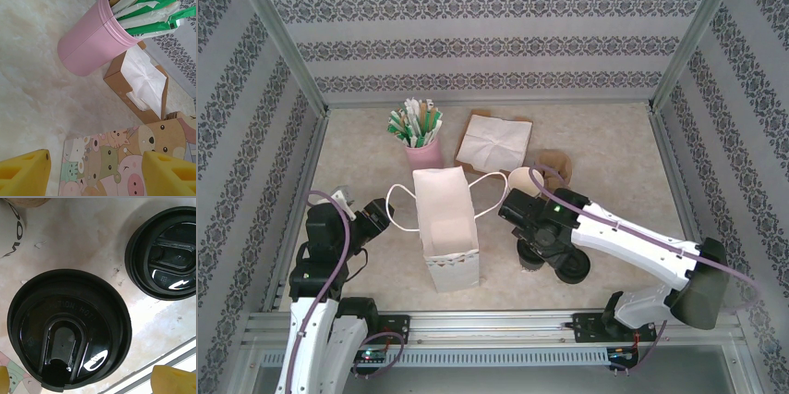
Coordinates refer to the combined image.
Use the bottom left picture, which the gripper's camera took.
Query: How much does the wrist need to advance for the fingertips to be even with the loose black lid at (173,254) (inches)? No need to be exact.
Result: About 4 in
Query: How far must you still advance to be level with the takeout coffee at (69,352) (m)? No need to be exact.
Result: About 0.02 m
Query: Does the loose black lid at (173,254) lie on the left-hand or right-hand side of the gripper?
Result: Right
